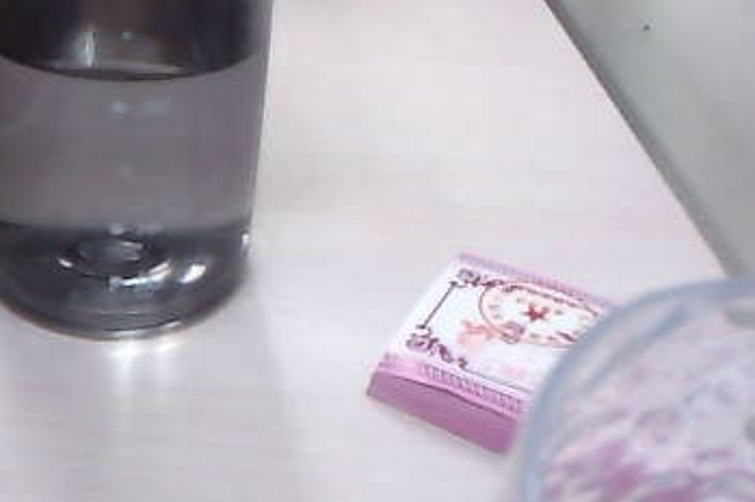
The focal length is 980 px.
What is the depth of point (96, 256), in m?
0.221
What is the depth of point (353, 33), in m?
0.379
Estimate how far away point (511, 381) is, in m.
0.218
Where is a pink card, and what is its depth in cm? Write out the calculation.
Position in the image: (466, 364)
Edges: (419, 299), (539, 384)
Size in the image = sqrt((539 - 419)^2 + (384 - 299)^2) = 147 px
True size: about 3.5 cm
Depth = focal length * true size / size in the image = 980 * 3.5 / 147 = 23.3 cm
